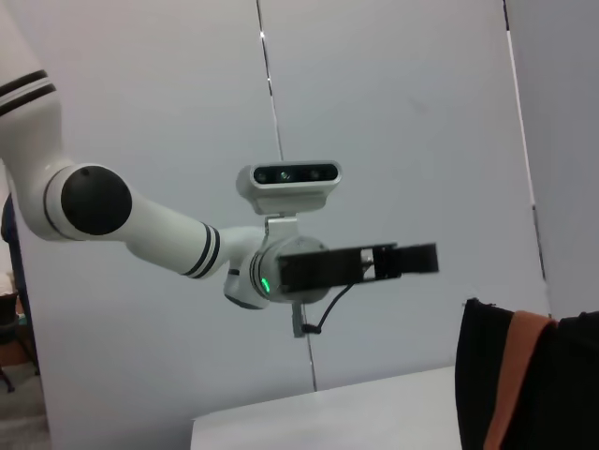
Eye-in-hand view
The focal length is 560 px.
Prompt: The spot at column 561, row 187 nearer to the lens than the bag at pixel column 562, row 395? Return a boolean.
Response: False

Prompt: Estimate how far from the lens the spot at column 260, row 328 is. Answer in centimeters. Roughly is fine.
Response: 89cm

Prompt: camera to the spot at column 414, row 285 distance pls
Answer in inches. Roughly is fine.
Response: 36in

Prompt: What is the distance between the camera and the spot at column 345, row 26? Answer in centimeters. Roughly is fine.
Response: 90cm

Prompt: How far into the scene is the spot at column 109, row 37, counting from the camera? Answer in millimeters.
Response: 848mm

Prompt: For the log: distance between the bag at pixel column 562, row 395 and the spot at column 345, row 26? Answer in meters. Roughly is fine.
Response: 0.74m

